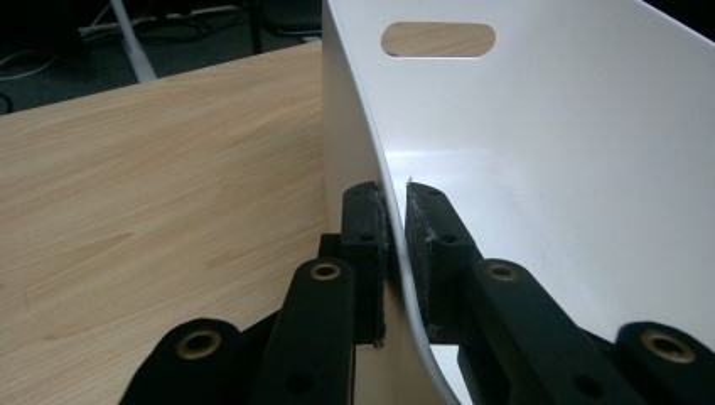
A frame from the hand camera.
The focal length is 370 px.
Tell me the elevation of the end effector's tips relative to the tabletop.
The tips are 12.2 centimeters up.
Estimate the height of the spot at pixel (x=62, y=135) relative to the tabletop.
Its height is 0.0 centimeters.
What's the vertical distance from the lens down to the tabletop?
The camera is at 21.0 centimeters.
